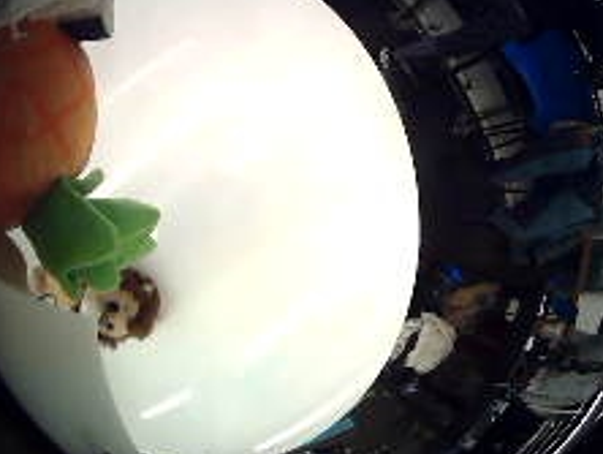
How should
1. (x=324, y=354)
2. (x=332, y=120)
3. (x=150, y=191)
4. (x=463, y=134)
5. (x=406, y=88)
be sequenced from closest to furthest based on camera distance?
(x=150, y=191) < (x=332, y=120) < (x=324, y=354) < (x=406, y=88) < (x=463, y=134)

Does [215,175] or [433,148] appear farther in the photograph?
[433,148]

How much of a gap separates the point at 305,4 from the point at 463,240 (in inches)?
74.53

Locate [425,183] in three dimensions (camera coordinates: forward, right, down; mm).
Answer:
(1246, 861, -268)

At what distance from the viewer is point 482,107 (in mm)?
1356

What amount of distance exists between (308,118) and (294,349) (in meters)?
0.29

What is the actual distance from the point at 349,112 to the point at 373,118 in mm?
39

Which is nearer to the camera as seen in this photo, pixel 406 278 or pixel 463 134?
pixel 406 278

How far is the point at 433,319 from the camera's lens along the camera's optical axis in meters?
0.96

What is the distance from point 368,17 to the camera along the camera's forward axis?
100.4 centimetres

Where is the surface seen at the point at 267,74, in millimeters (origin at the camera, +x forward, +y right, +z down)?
(195, -44, -176)

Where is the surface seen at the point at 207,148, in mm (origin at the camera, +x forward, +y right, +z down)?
(193, -101, -78)

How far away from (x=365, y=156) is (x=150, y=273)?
11.41 inches

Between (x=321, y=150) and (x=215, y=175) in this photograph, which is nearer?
(x=215, y=175)

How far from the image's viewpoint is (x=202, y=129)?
0.19 metres

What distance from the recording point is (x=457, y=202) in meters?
1.37

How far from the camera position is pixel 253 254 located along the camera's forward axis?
8.74 inches

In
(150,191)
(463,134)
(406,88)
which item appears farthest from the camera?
(463,134)

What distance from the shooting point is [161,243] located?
0.19 metres

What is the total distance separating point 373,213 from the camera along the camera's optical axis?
0.840 ft

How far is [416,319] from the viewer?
97.5 cm

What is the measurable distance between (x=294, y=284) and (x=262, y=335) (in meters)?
0.08

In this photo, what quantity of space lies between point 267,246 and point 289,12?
0.32m
